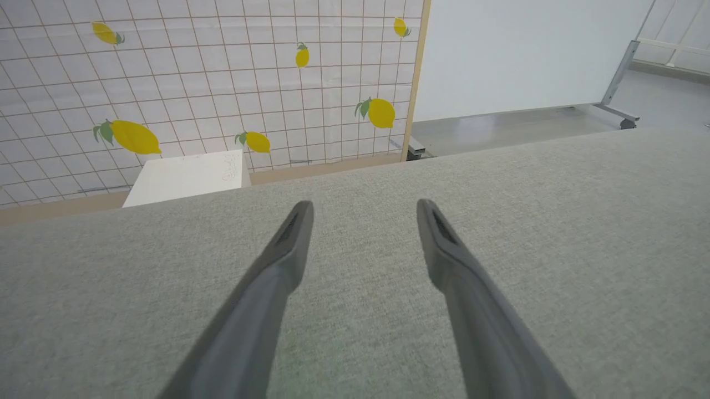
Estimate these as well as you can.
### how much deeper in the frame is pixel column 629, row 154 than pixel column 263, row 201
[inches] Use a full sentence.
Behind pixel column 263, row 201, at a greater camera distance, sits pixel column 629, row 154, by 3 in.

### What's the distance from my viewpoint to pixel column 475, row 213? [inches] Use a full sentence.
Seen from the camera, pixel column 475, row 213 lies at a depth of 7 in.

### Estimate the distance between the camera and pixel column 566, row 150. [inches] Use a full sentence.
The distance between the camera and pixel column 566, row 150 comes out to 11 in.

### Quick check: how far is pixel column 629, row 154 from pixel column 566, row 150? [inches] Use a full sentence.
Taking depth into account, pixel column 629, row 154 and pixel column 566, row 150 are 3 in apart.

